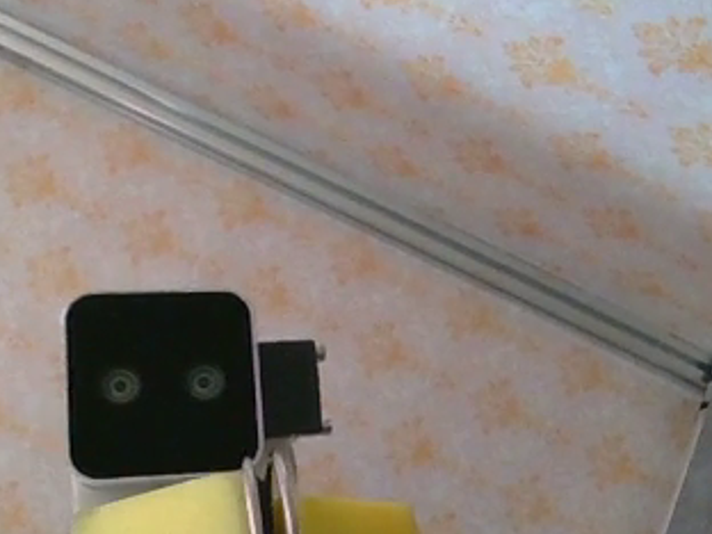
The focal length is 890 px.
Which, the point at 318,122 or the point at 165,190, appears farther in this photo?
the point at 165,190

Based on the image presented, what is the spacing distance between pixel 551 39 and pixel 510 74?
0.167 feet

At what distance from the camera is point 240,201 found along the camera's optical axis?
2.857 ft

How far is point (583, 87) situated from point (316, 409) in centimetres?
46.3

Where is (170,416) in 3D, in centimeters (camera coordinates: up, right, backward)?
(-3.2, -4.0, -18.7)

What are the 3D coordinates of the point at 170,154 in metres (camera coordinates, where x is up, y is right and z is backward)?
(0.108, -0.181, -0.875)

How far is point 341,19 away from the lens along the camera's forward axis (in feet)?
2.177

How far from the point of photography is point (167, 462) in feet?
0.603

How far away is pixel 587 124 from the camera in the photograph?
25.44 inches

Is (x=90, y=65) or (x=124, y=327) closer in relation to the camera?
(x=124, y=327)

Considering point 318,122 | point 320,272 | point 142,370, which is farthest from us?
point 320,272

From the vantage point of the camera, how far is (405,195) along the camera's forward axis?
85.5 centimetres

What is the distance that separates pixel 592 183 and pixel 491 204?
114 mm

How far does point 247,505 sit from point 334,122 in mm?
709

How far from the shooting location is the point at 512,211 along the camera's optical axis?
2.615 ft

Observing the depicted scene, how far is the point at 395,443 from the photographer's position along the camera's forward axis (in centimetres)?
82.2

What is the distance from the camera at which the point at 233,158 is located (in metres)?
0.864

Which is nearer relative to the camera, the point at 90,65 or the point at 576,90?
the point at 576,90

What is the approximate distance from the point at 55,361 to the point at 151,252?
13.5 cm

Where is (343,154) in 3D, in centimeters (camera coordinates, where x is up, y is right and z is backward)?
(10.2, -1.2, -83.7)

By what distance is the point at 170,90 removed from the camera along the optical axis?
0.865m

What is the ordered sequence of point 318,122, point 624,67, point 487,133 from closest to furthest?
1. point 624,67
2. point 487,133
3. point 318,122

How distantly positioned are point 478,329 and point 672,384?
0.664 feet
